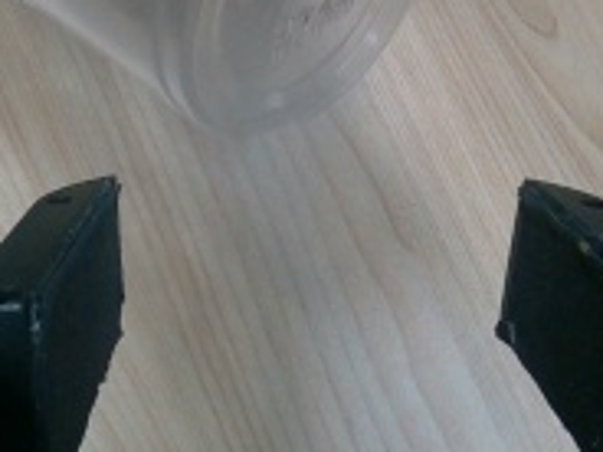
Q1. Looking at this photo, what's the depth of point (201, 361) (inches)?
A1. Maybe 8.8 in.

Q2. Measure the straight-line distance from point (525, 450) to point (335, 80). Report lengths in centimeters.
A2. Roughly 18.4 cm.

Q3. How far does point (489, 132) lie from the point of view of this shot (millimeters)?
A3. Its depth is about 265 mm.

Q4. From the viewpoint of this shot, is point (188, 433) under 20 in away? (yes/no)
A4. yes

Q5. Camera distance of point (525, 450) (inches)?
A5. The depth is 9.9 in.

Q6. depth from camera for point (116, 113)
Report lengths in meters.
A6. The depth is 0.224 m.

